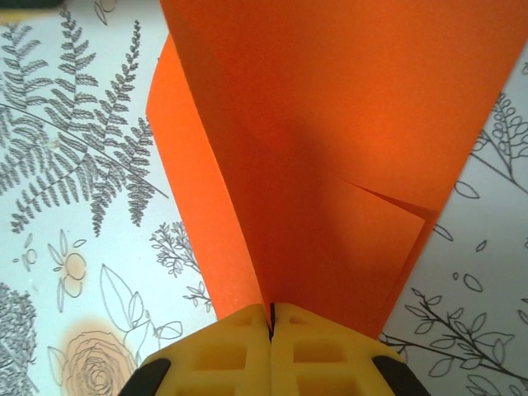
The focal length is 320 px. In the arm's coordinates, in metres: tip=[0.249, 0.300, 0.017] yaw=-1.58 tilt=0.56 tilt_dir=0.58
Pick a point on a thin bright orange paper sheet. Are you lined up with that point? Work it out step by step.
Thin bright orange paper sheet: pixel (318, 124)
Where the gripper would land: (275, 314)
Offset right in the image ≈ 0.014 m
Offset up in the image ≈ 0.056 m
Image right, in the arm's axes = (cos(yaw), sin(yaw)) = (cos(-1.58), sin(-1.58)) = (-0.009, -1.000)
Image up, in the arm's axes = (-sin(yaw), cos(yaw)) = (1.000, -0.009)
Move = offset right × image right + offset up × image up = 0.014 × (-0.009, -1.000) + 0.056 × (1.000, -0.009) = (0.056, -0.015) m
Target = tip + move = (0.249, 0.300) + (0.056, -0.015) = (0.305, 0.285) m
Length of the move = √(0.056² + (-0.015)²) = 0.058 m
Lined up (within 0.02 m)? 0.058 ≥ 0.02, so no
